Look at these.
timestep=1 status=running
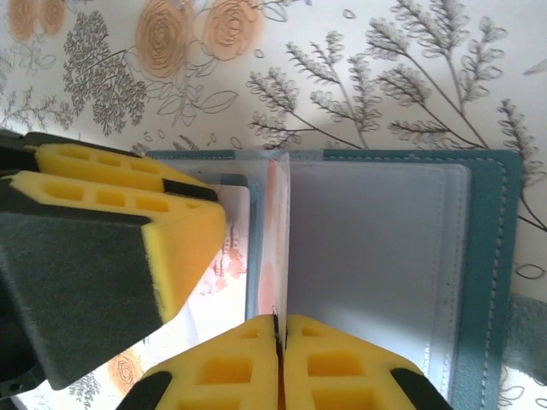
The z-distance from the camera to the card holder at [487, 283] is 9.9cm.
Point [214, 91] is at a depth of 14.7cm.
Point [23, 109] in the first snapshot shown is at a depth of 24.0cm.
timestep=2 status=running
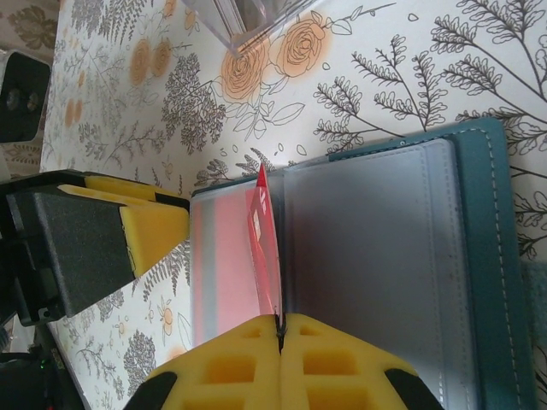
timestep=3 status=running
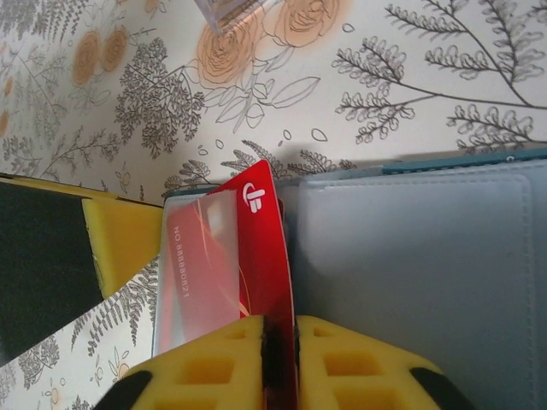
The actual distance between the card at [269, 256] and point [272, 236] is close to 0.6cm.
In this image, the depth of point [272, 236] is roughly 9.6cm.
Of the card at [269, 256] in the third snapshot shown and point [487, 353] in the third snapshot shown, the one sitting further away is the card at [269, 256] in the third snapshot shown.
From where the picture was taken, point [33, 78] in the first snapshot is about 22.8cm away.
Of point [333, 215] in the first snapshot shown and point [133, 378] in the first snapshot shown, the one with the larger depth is point [133, 378] in the first snapshot shown.
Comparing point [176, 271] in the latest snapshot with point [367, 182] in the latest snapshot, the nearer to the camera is point [367, 182] in the latest snapshot.
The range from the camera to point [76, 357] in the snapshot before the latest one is 35.1cm.
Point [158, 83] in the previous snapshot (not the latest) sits 25.4cm from the camera.
